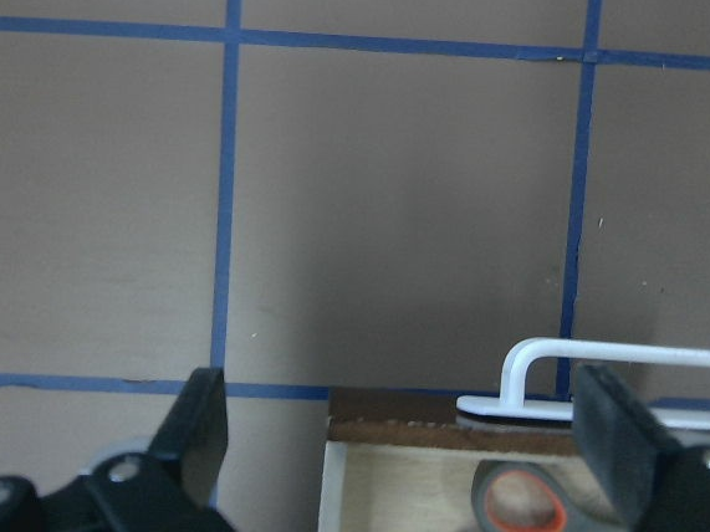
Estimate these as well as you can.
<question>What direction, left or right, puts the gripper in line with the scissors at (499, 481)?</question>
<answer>Confirmed: right.</answer>
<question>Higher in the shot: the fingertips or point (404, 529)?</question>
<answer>In the shot, the fingertips appear higher than point (404, 529).</answer>
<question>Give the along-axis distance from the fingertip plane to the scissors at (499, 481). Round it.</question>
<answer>Approximately 12 cm.</answer>
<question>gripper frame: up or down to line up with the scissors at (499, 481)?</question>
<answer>Shift down.</answer>
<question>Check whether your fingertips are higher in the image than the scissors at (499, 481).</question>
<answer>Yes.</answer>
